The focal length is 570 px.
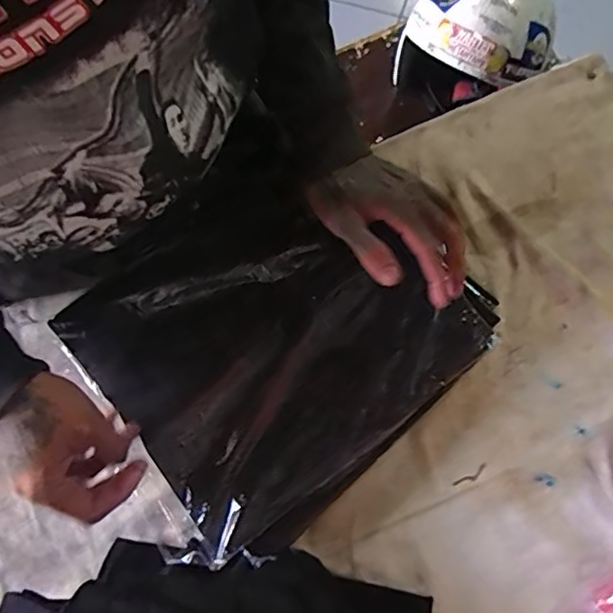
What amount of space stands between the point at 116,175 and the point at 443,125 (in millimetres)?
367

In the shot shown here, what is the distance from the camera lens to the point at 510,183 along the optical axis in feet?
1.882

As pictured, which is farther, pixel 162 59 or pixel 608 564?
pixel 608 564

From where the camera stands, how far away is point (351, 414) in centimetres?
48.1

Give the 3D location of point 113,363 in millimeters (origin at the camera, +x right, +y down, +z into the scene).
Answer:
(-167, 49, 493)

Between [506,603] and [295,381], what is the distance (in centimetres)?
26.9

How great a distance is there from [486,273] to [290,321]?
8.05 inches

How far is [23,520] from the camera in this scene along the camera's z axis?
51.9 cm

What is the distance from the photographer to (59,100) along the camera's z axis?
0.885ft

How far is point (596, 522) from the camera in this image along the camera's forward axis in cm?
49.8

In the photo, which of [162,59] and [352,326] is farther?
[352,326]

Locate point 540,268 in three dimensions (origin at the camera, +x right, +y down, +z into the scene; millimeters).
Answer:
(229, -37, 554)

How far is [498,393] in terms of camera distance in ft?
1.765

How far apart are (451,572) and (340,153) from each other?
381 millimetres

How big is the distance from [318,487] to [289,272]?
18.5cm

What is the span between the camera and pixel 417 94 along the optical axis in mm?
1022

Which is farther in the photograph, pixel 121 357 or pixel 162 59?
pixel 121 357

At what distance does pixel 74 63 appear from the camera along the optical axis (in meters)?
0.260

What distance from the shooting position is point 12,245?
0.369m

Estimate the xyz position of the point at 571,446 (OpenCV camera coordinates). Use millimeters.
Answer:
(243, 128, 520)

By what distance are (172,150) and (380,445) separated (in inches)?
11.35

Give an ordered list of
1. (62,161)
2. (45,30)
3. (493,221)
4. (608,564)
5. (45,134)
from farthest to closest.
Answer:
(493,221) → (608,564) → (62,161) → (45,134) → (45,30)

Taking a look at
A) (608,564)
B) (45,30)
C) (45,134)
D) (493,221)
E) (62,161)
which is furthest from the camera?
(493,221)
